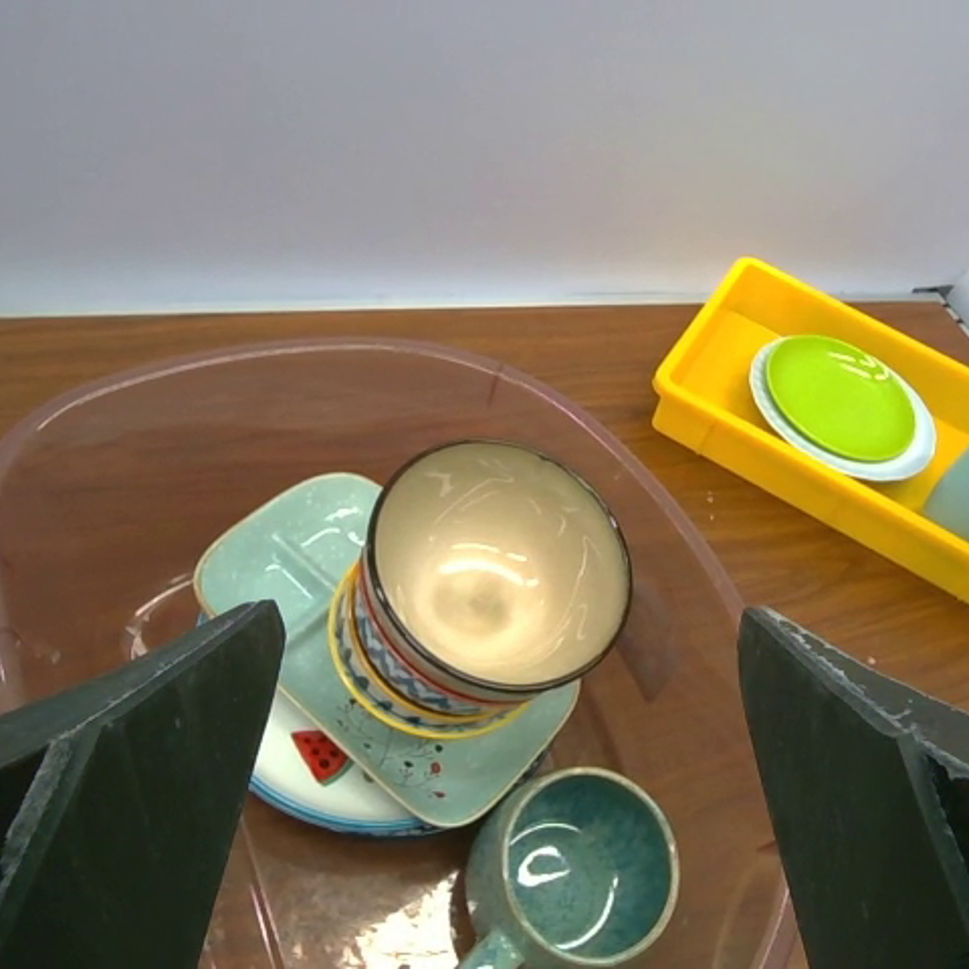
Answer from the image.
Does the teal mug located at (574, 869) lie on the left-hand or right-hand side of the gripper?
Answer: Right.
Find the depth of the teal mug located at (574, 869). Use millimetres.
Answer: Roughly 440 mm.
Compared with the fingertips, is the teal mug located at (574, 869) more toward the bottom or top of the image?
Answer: Bottom.
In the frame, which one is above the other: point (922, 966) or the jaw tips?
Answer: The jaw tips.
